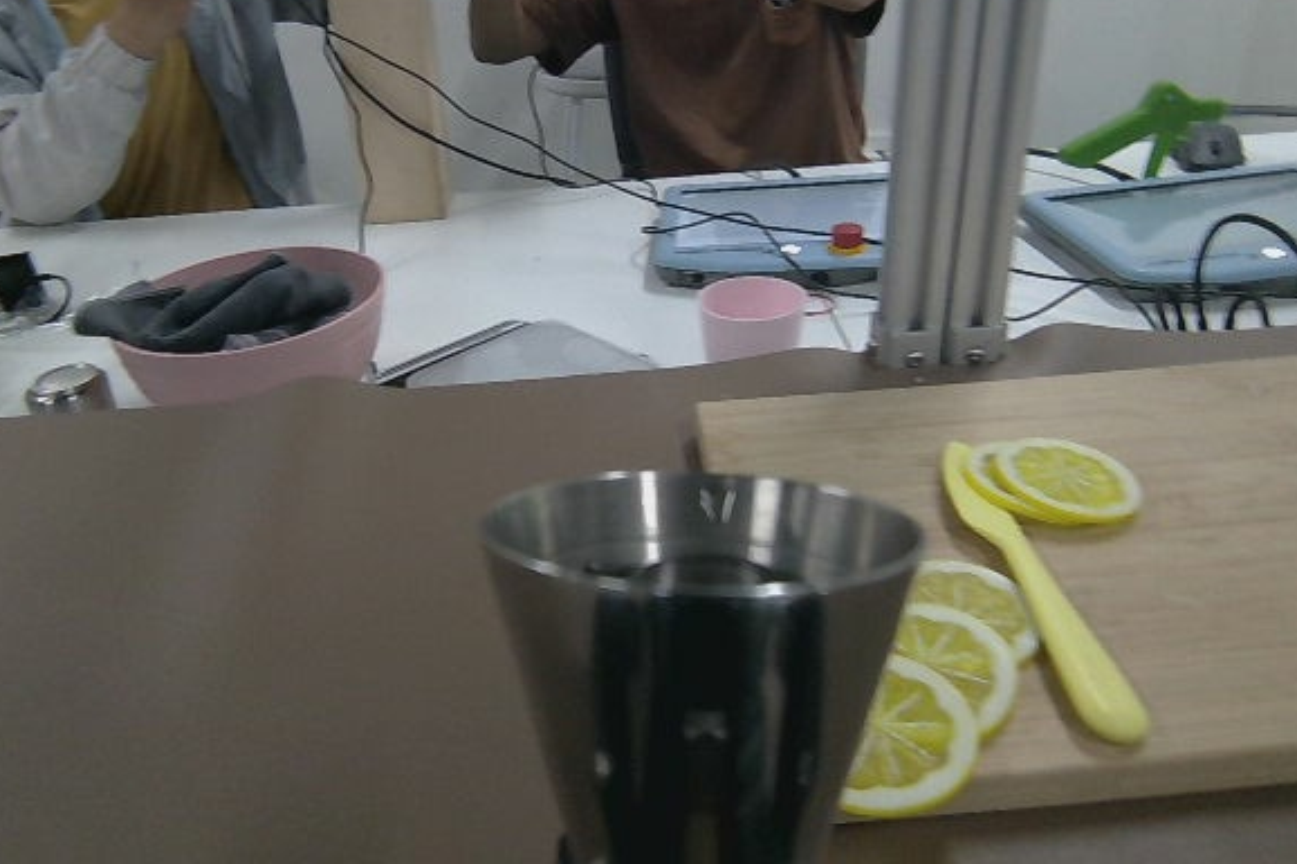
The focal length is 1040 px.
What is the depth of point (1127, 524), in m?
0.417
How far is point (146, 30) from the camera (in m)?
1.119
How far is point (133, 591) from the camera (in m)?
0.449
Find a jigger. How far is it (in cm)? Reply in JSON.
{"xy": [701, 622], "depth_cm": 16.4}
